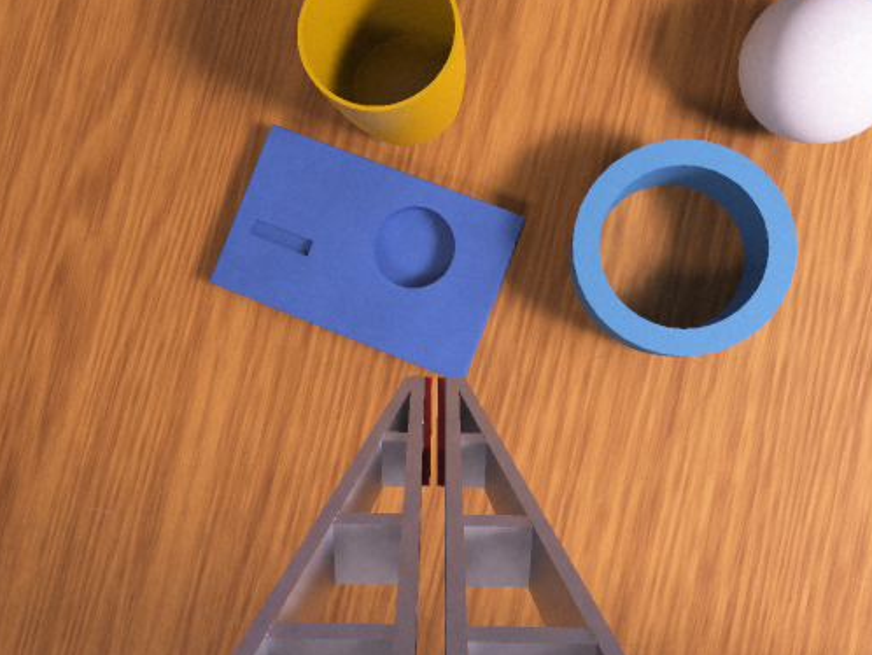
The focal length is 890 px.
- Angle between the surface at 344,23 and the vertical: 4 degrees
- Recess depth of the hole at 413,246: 0.5 inches
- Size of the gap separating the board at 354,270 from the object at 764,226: 1.0 inches
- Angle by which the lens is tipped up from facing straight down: 7 degrees
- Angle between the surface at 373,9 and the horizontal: 86 degrees
